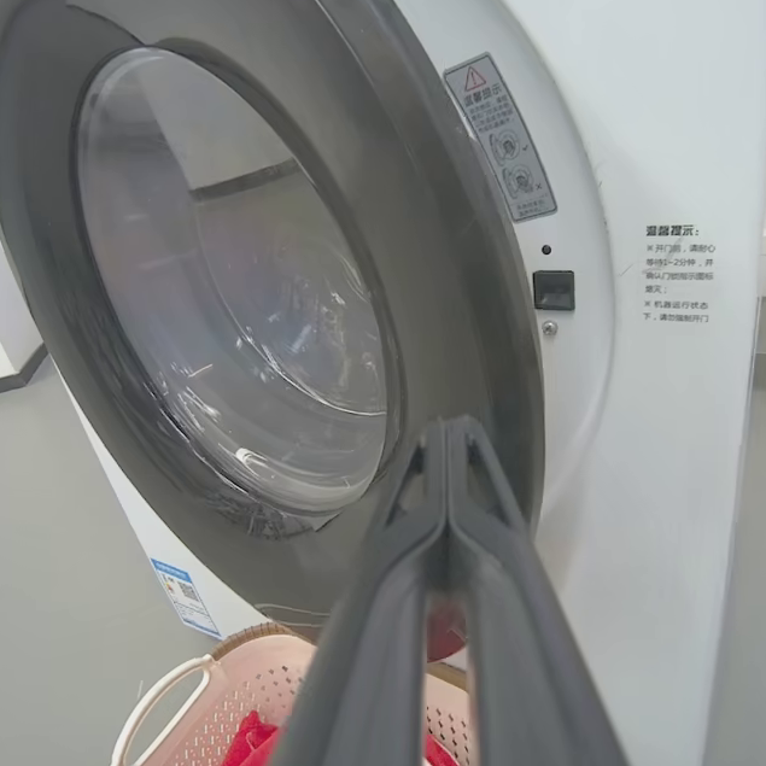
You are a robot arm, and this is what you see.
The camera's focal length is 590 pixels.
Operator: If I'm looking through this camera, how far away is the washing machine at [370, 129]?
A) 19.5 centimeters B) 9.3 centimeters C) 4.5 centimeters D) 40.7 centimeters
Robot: A
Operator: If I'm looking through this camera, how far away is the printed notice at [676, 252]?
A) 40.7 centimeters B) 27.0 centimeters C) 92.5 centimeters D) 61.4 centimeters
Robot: B
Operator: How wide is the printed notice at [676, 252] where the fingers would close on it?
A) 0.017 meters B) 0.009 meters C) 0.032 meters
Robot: C
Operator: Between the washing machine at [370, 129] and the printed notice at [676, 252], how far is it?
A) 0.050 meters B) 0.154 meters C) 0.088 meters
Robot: B
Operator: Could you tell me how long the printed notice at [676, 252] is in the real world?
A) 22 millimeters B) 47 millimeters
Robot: B
